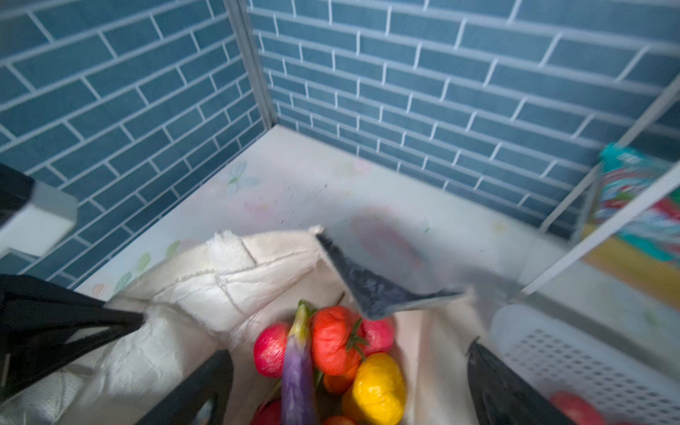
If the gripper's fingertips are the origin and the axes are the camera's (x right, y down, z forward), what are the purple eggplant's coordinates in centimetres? [-4.3, 10.0, 12.9]
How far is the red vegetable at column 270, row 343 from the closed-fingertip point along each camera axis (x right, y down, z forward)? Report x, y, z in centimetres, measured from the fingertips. [-8.4, 7.7, 17.6]
